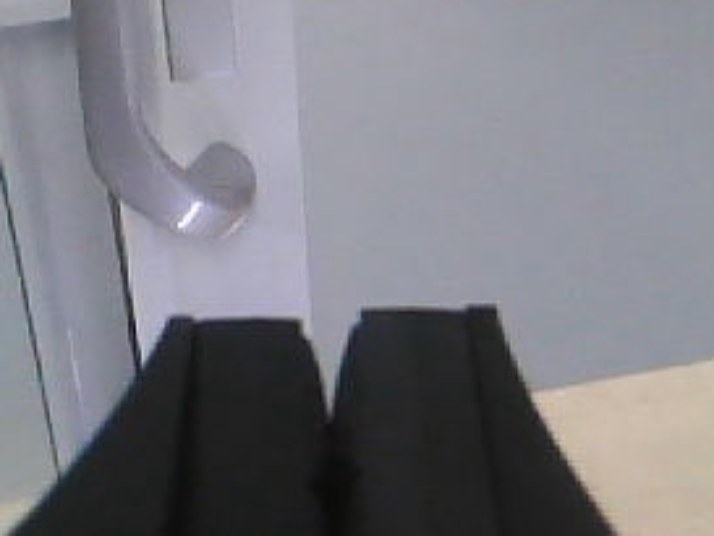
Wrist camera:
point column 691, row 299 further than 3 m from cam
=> No.
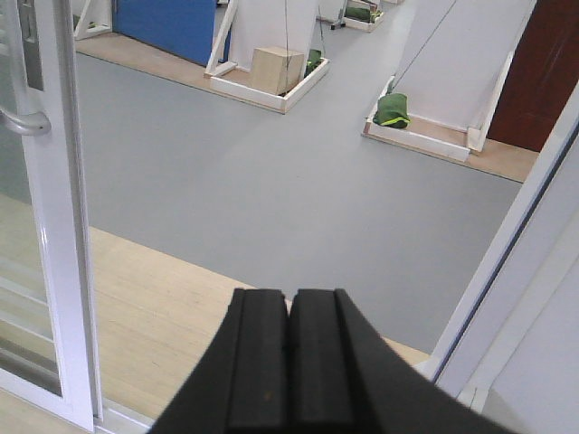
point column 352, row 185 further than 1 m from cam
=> Yes.
